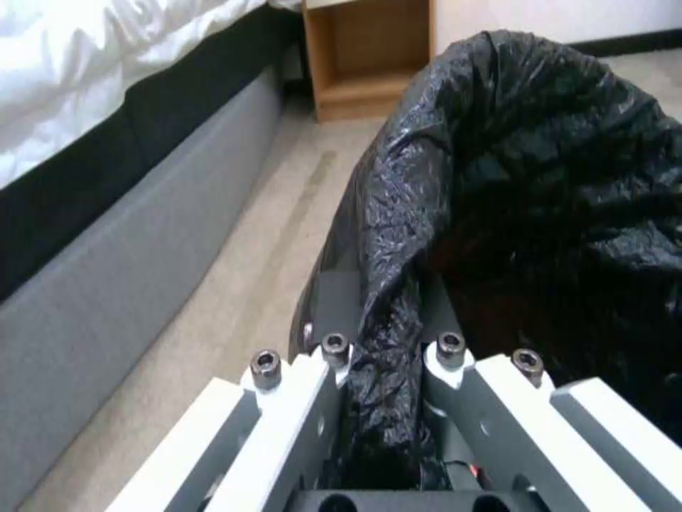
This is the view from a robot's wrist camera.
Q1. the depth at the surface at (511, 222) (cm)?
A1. About 18.5 cm.

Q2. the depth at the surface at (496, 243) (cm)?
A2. About 19.3 cm.

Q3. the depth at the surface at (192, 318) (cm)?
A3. About 63.4 cm.

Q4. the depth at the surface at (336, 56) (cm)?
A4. About 137.2 cm.

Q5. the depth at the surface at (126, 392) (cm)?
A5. About 54.0 cm.

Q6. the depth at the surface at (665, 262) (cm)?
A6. About 17.3 cm.

